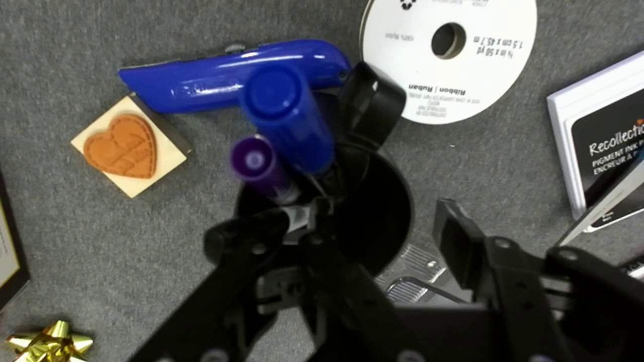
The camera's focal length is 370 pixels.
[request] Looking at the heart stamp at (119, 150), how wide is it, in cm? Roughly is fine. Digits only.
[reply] 4
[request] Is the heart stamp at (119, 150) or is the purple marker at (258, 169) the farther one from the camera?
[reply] heart stamp
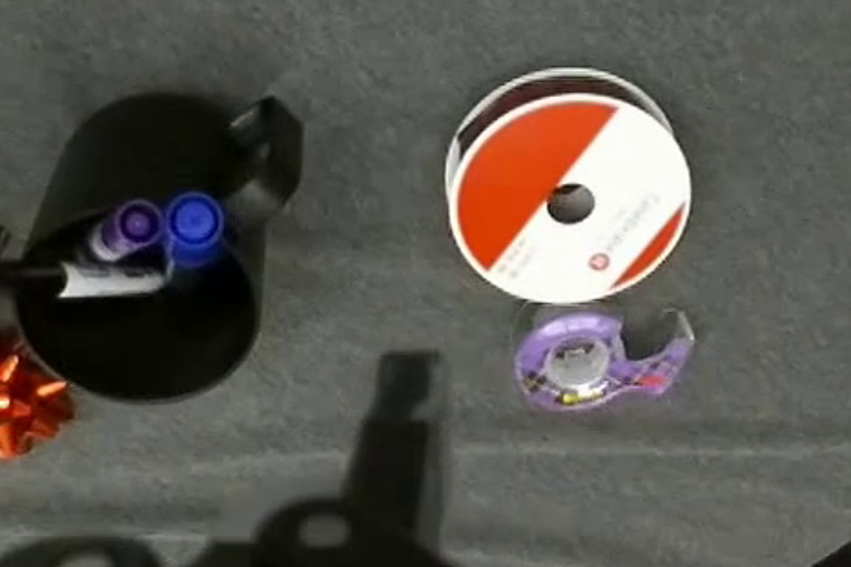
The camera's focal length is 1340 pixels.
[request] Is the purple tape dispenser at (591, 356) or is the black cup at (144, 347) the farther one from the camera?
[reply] purple tape dispenser
